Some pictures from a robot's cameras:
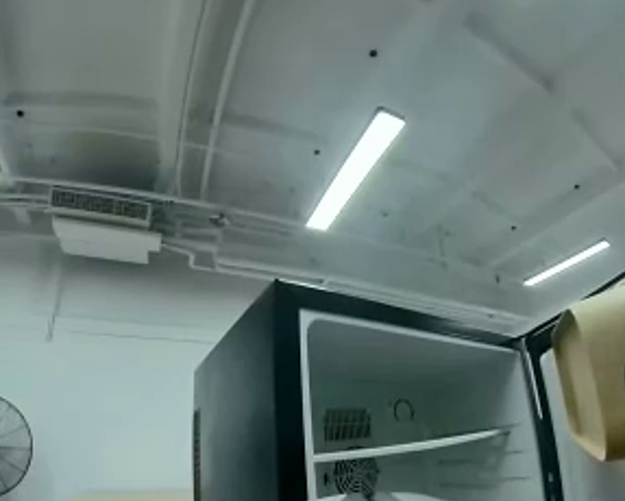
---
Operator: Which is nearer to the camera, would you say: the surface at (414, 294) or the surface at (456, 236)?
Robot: the surface at (414, 294)
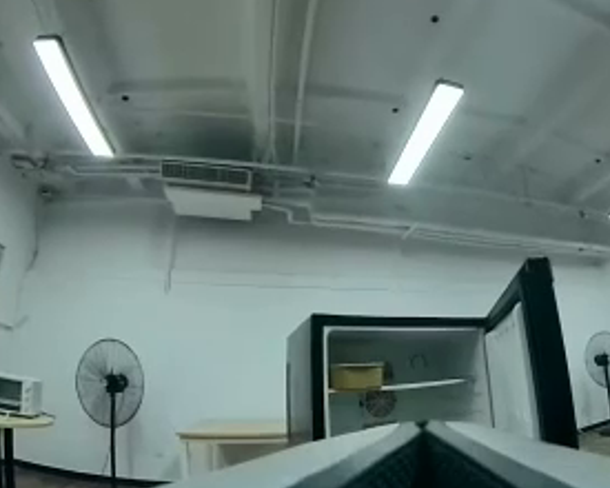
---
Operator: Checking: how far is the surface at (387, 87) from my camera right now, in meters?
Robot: around 2.85m
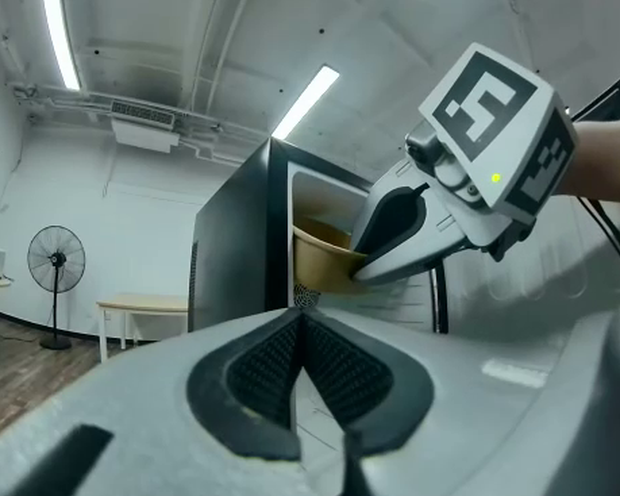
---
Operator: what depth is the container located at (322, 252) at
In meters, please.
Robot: around 0.18m
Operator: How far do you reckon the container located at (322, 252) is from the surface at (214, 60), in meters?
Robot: around 2.87m
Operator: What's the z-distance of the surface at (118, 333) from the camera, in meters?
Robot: around 2.02m
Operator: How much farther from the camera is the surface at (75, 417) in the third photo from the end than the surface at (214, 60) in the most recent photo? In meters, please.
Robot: 0.70m
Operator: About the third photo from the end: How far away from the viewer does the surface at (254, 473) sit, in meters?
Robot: around 0.21m
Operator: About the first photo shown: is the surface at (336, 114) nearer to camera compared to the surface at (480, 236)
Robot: yes
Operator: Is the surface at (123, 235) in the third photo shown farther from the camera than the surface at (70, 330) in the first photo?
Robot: no
